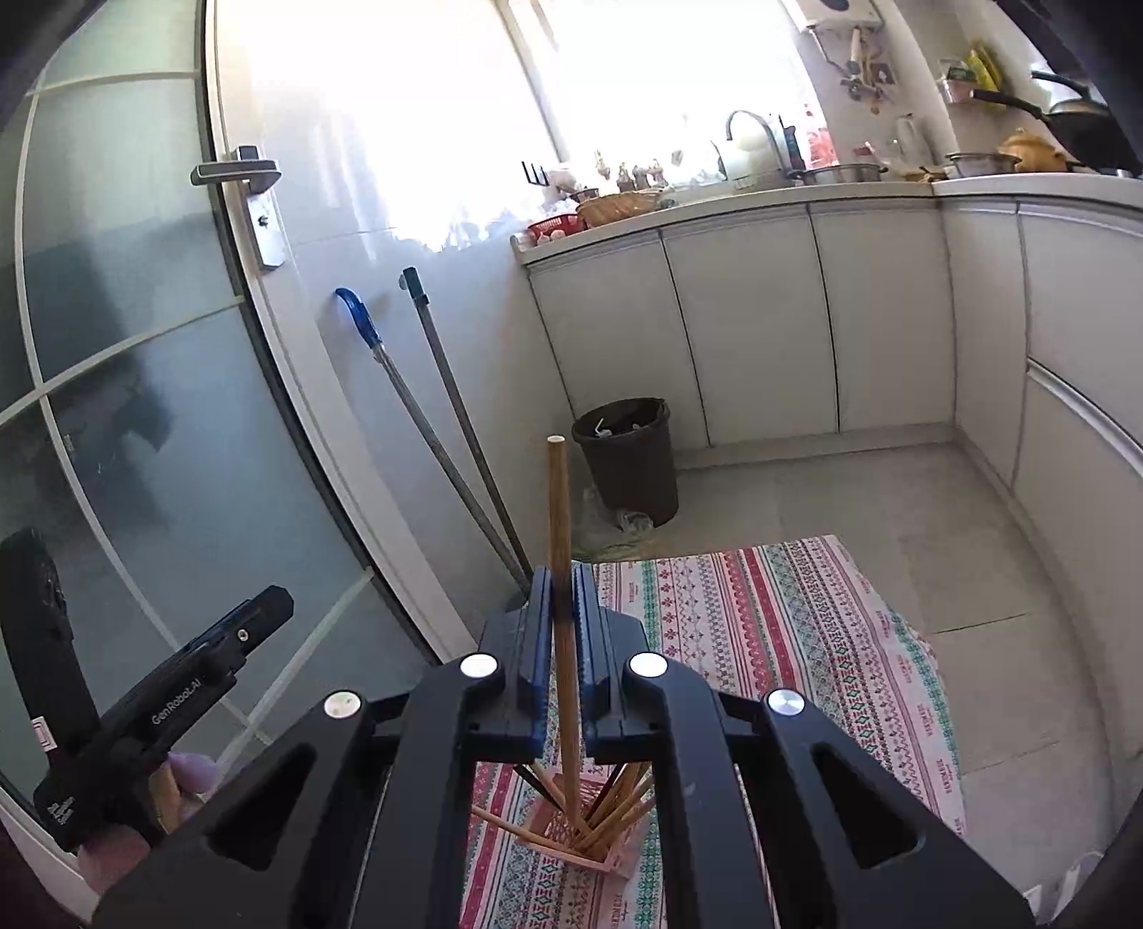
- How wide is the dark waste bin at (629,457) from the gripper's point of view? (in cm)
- Looks like 21.8 cm.
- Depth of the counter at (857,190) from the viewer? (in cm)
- I'd say 73.5 cm.
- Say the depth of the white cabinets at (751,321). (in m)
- 1.035 m.
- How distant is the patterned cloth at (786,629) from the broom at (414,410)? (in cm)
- approx 61.0 cm
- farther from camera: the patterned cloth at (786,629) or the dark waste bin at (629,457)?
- the dark waste bin
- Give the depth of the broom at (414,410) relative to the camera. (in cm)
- Roughly 66.3 cm from the viewpoint.
